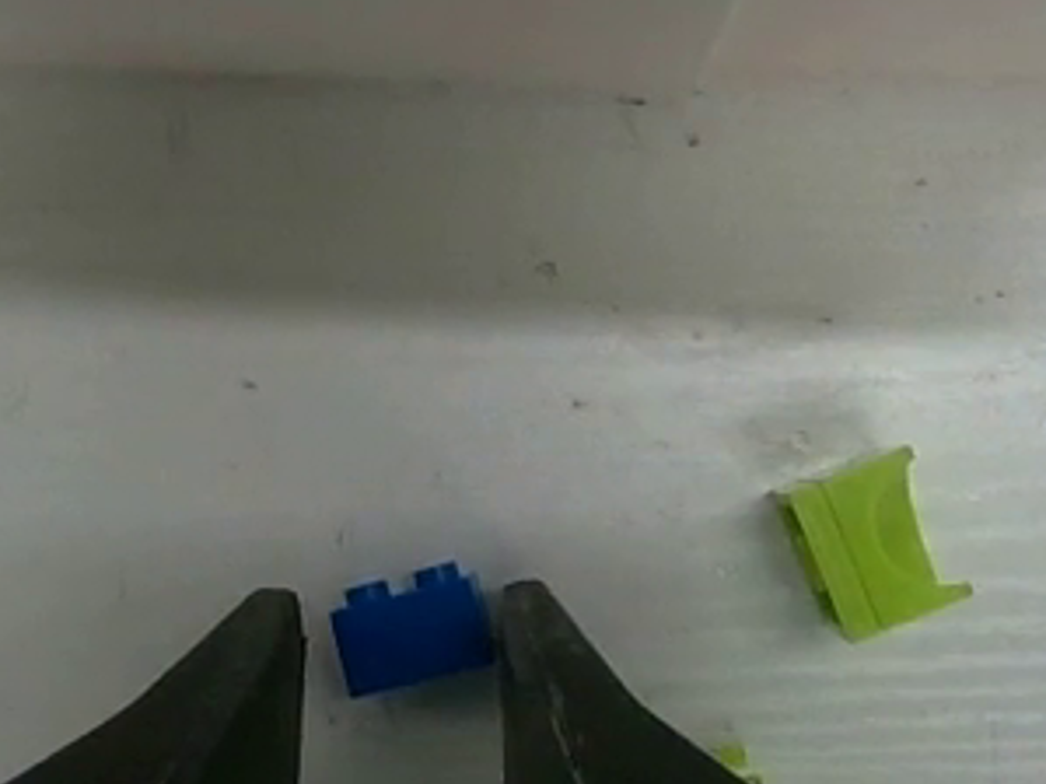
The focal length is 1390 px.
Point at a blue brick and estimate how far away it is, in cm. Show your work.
Position in the image: (411, 631)
Edge pixels: (399, 584), (424, 682)
Span in the image = sqrt((424 - 399)**2 + (682 - 584)**2) = 101 px
True span ~ 1.1 cm
Depth = focal length * true span / span in the image = 1390 * 1.1 / 101 = 15.1 cm
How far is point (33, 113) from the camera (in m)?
0.161
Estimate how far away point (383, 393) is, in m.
0.156
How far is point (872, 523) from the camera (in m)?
0.134
